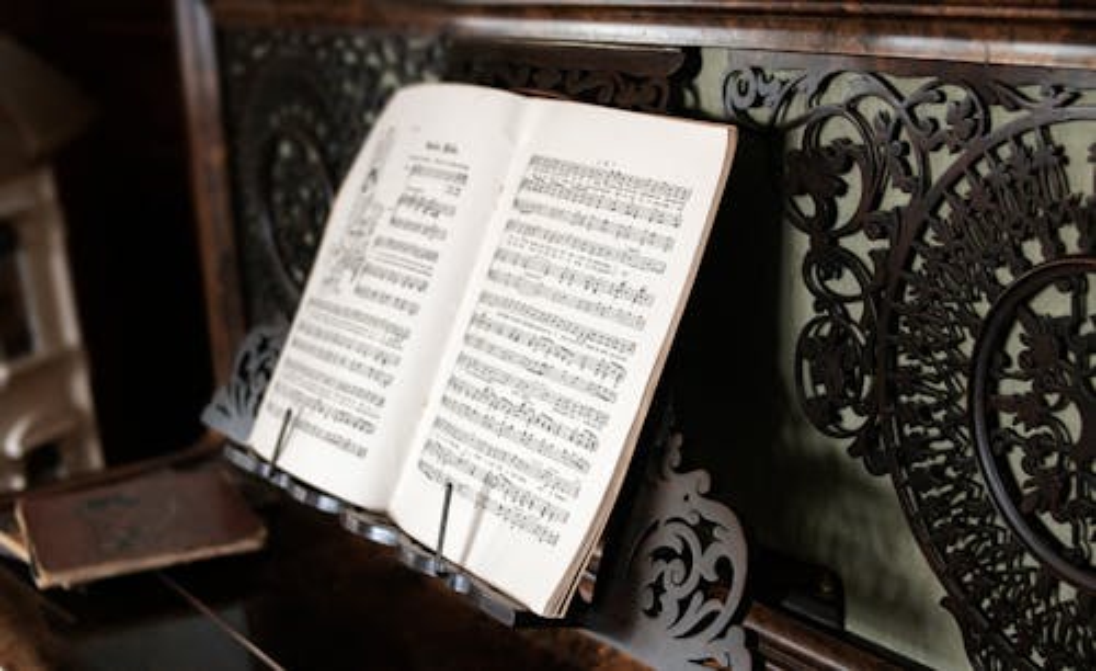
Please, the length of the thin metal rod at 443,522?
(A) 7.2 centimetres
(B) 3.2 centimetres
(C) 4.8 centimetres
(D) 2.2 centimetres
(C)
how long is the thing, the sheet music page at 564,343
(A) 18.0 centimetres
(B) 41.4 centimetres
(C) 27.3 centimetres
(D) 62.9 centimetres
(C)
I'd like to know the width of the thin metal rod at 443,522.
0.4 centimetres
